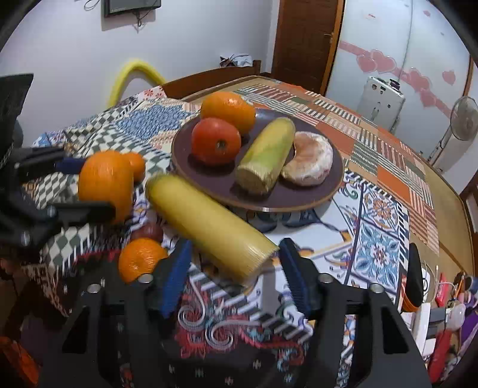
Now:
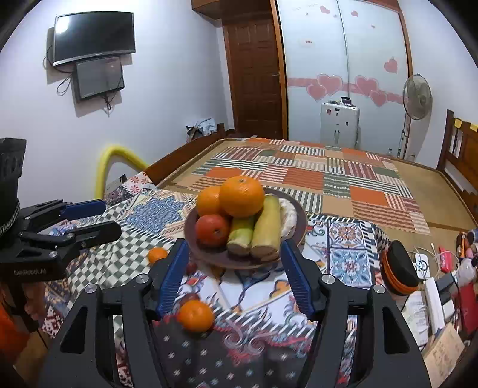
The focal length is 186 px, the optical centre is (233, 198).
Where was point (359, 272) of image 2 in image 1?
[388, 268]
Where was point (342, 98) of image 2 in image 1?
[391, 81]
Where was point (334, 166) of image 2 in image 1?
[366, 139]
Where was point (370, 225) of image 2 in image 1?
[406, 212]
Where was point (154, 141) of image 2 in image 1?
[182, 64]
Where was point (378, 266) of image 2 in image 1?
[406, 268]
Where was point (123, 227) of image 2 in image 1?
[110, 130]
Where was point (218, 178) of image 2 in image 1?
hidden
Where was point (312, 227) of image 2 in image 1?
[344, 183]
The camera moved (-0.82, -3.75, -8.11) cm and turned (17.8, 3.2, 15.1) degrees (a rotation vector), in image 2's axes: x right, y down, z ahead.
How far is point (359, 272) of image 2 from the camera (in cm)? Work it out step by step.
Same point in image 1: (388, 268)
Lens distortion: too large to triangulate
Estimated depth ~ 19.6 cm
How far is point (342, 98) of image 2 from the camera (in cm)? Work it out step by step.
Same point in image 1: (391, 81)
Lens distortion: too large to triangulate
Estimated depth ~ 134.7 cm
